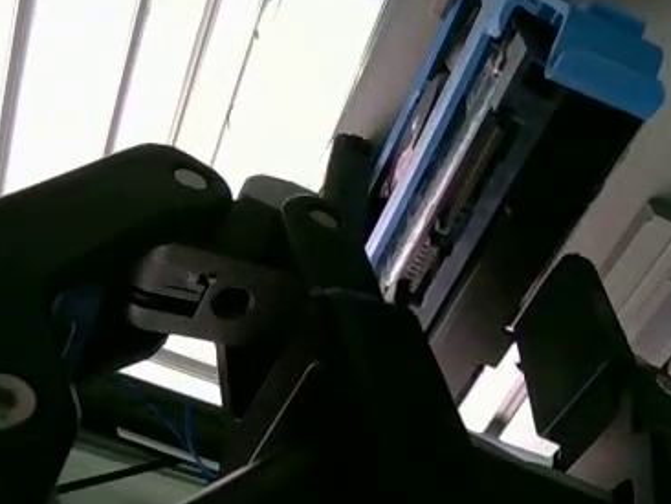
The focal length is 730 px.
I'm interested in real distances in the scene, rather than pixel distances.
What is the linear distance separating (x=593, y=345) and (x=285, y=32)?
178 millimetres

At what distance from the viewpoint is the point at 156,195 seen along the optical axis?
0.338ft

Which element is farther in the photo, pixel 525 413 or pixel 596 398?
pixel 525 413

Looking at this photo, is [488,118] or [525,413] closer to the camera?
[488,118]

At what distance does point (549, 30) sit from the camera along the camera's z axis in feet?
0.396

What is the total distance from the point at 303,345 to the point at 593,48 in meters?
0.057

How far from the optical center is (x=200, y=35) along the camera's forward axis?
0.875 feet

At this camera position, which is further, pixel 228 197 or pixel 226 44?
pixel 226 44

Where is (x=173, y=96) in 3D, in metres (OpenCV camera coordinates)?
(-0.060, -0.058, 0.279)

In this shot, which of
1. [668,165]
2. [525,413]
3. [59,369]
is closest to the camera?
[59,369]

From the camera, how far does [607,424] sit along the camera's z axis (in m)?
0.115

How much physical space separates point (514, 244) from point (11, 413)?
81 millimetres

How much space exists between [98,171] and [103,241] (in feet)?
0.054

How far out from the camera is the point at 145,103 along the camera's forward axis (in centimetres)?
28.2

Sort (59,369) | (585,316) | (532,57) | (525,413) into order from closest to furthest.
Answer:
(59,369)
(532,57)
(585,316)
(525,413)

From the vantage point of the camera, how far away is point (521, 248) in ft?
0.393

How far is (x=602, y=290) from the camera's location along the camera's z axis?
0.138 m

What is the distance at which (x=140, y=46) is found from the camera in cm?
27.1

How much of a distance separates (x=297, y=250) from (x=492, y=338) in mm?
44

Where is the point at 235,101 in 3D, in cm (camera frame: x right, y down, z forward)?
(-3.7, -5.6, 27.7)

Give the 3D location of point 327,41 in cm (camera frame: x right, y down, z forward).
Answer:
(-0.2, -7.5, 26.2)

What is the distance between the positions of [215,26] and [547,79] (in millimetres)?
183

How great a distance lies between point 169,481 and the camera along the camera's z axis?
132.0 centimetres
